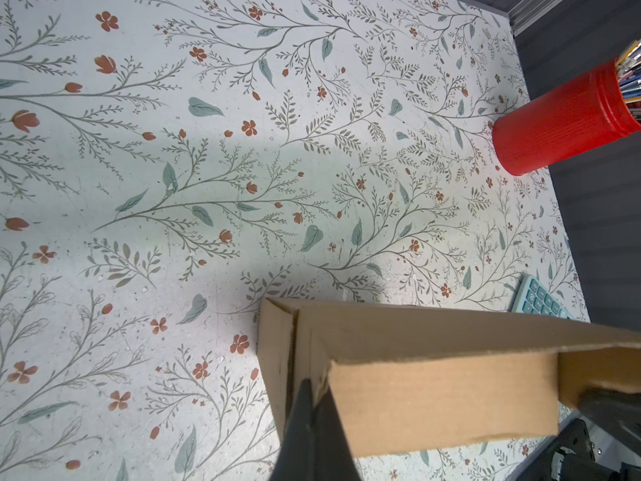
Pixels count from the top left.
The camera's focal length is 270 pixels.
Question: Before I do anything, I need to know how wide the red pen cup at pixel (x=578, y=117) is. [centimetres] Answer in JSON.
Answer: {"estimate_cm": 9.7}

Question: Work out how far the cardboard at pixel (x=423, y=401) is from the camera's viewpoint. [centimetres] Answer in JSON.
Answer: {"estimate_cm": 12.2}

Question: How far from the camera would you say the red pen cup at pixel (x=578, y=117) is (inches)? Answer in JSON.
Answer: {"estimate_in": 14.7}

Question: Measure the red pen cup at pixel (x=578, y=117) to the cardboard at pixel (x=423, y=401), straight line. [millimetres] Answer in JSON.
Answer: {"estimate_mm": 466}

